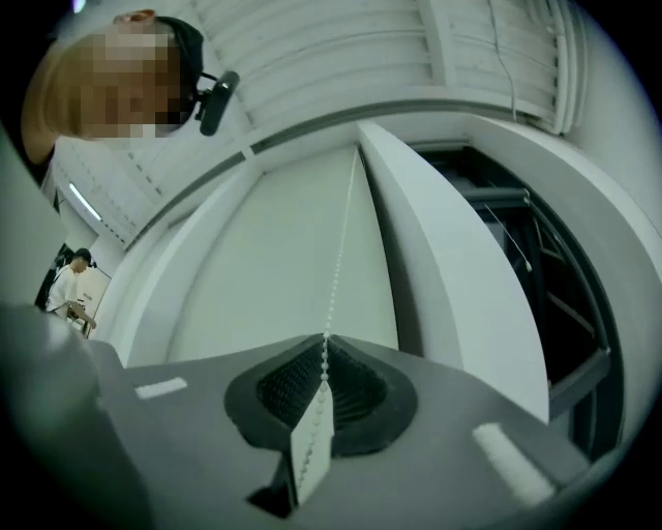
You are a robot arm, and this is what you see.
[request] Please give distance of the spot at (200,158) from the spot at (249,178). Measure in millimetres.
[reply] approximately 890 mm
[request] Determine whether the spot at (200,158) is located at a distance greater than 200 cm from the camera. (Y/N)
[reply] N
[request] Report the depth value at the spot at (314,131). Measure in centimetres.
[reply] approximately 86.4 cm
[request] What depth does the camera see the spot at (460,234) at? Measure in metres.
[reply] approximately 0.157 m
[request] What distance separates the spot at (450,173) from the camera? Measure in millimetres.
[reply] approximately 864 mm
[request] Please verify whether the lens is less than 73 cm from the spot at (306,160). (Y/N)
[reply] N
